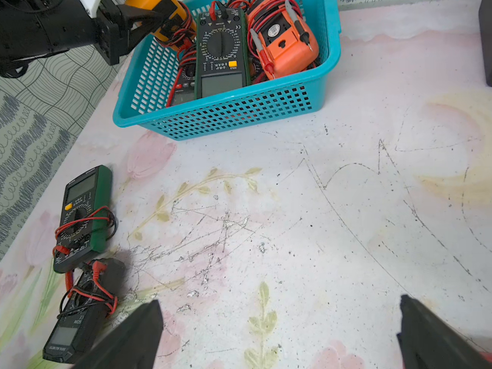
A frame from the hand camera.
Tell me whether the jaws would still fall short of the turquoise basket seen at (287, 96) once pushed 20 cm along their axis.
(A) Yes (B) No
A
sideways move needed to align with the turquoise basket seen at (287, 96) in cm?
1.4 cm right
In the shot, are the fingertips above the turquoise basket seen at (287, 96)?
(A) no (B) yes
A
